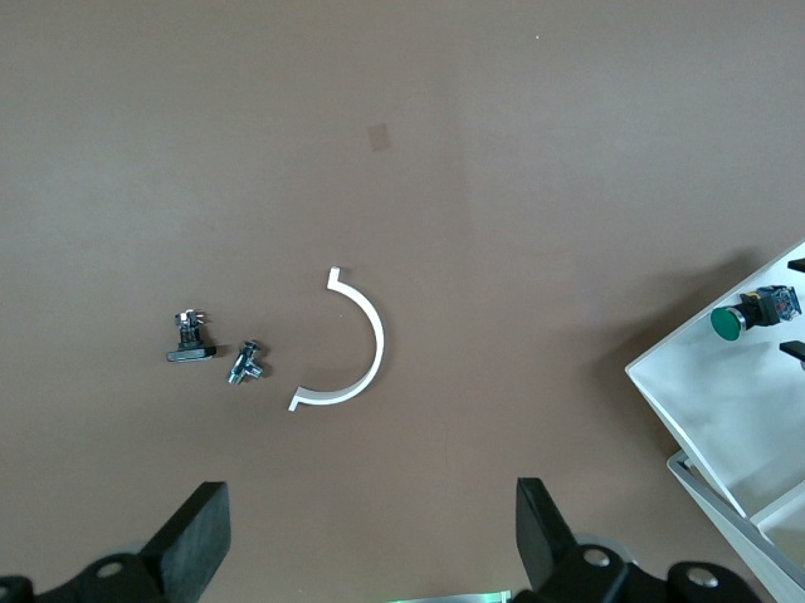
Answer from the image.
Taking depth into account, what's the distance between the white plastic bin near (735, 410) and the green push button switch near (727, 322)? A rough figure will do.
It's about 116 mm.

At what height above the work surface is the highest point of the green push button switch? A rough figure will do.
It reaches 119 mm.

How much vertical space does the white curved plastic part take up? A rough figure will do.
I'd say 17 mm.

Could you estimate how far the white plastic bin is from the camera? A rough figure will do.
554 mm.

